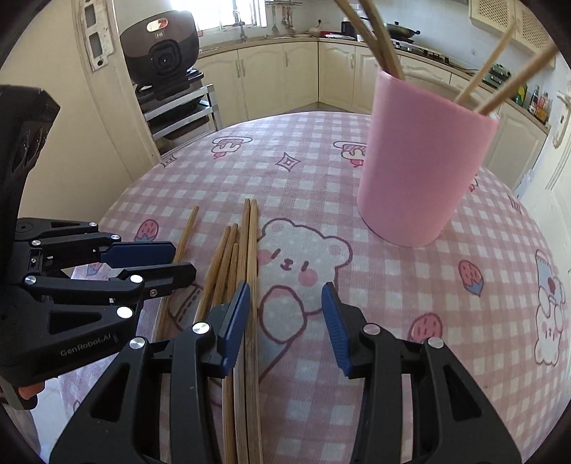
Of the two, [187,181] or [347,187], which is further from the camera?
[187,181]

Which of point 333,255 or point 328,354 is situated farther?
point 333,255

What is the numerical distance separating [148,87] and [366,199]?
82.9cm

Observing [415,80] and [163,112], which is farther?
[163,112]

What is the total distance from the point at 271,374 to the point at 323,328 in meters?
0.040

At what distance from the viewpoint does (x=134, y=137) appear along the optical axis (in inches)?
10.35

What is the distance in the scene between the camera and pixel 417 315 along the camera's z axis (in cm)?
11.3

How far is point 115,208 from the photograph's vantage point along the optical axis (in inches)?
7.66

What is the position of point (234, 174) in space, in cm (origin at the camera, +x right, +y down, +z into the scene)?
(-4.9, -5.6, 20.7)

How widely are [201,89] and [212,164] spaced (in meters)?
0.650

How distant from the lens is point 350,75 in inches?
58.14

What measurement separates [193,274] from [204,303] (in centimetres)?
2.3

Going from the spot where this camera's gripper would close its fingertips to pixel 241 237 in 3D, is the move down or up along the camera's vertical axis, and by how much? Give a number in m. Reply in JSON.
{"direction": "up", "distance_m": 0.033}

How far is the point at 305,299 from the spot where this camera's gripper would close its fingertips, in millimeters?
12

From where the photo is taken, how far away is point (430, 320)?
4.30 inches

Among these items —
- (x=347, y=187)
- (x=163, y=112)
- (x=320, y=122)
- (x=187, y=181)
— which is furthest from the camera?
(x=163, y=112)

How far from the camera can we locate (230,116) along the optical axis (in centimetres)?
143.5

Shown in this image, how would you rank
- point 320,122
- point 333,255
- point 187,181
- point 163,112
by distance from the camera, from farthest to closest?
1. point 163,112
2. point 320,122
3. point 187,181
4. point 333,255

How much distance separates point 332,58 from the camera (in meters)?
1.463

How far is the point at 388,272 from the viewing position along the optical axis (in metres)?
0.134

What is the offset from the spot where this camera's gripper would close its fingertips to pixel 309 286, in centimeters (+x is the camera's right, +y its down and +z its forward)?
(1.4, -0.3, 0.4)

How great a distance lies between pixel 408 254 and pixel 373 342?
0.317 ft

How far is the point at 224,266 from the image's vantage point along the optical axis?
141 mm

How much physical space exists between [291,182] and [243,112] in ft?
5.234

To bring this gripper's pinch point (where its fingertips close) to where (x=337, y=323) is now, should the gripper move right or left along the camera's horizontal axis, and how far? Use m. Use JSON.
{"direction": "right", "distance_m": 0.021}

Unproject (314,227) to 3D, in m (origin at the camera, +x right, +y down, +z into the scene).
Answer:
(0.022, -0.004, 0.161)

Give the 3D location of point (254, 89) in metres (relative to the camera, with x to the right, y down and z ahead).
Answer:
(-0.229, -1.082, 1.410)
